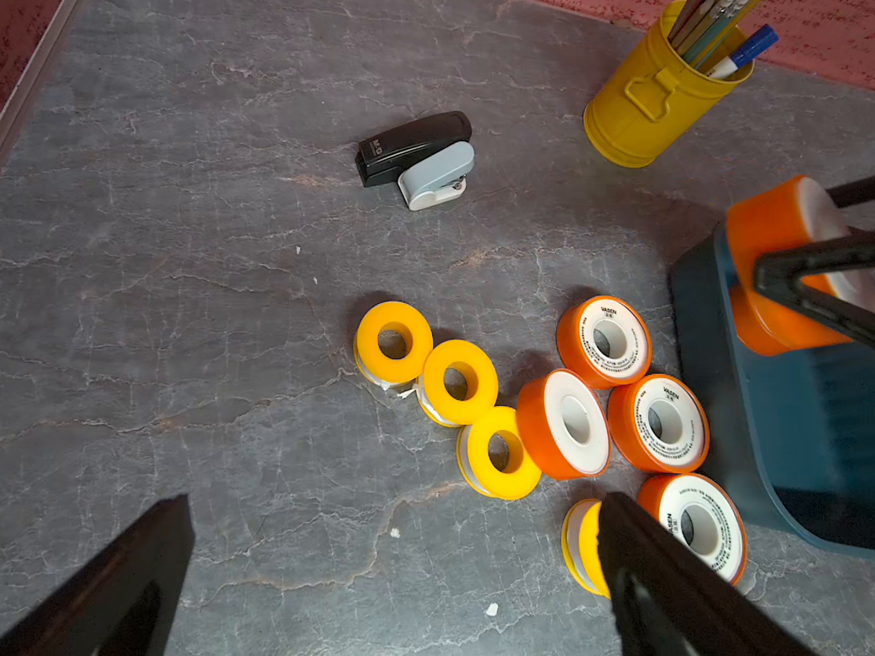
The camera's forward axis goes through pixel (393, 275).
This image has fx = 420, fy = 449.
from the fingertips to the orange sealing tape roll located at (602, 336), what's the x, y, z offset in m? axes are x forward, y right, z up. (0.283, 0.190, 0.001)
